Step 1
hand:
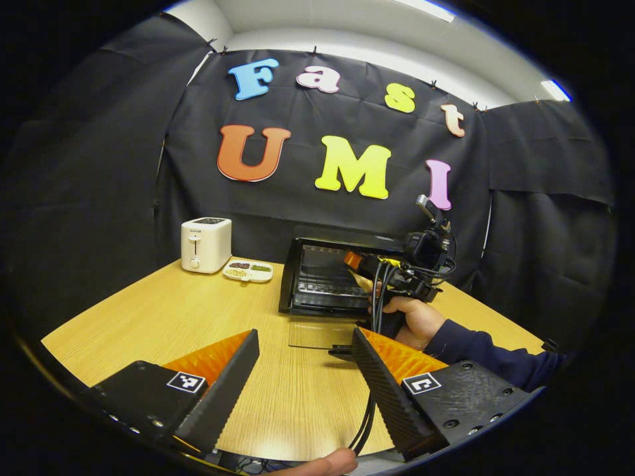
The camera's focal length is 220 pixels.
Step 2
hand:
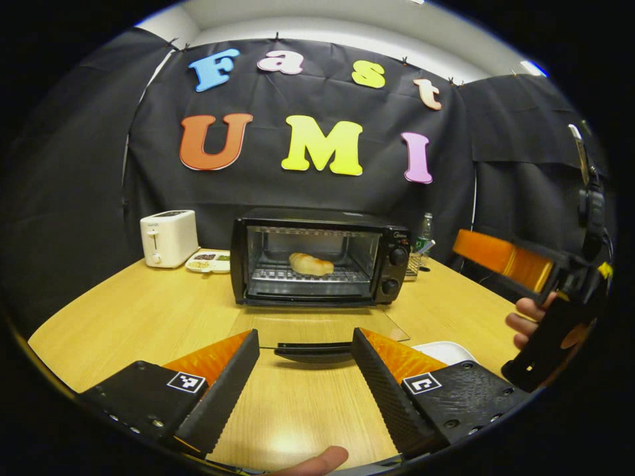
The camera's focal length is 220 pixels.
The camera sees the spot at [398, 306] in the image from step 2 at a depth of 410 mm.
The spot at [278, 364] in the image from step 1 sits 260 mm from the camera.
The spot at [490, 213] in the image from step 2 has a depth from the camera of 818 mm.
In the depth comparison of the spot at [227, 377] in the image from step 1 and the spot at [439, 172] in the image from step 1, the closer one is the spot at [227, 377] in the image from step 1.
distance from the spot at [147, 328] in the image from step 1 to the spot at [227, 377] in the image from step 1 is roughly 319 mm
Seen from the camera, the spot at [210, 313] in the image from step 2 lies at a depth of 323 mm.
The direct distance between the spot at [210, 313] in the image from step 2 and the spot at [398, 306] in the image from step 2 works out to 379 mm.
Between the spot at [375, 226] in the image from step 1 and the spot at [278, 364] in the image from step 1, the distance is 771 mm.
